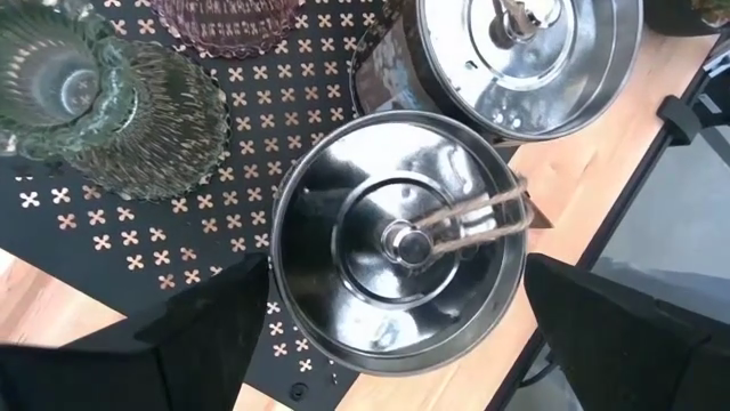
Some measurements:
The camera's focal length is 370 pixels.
Guess how far the silver holder at (397,242) is from the lens. I need it in cm. Round it. Digits only.

11

What depth would a depth sensor at the camera report for point (487,22) in cm? Round it. Digits only.

11

Point (670,362) — depth in cm? Round it. Digits only.

6

Find the distance between point (40,183) and the camera. I need it in cm. Round it. Digits only.

16

What is the depth value of point (215,288) in cm? Round it. Digits only.

8

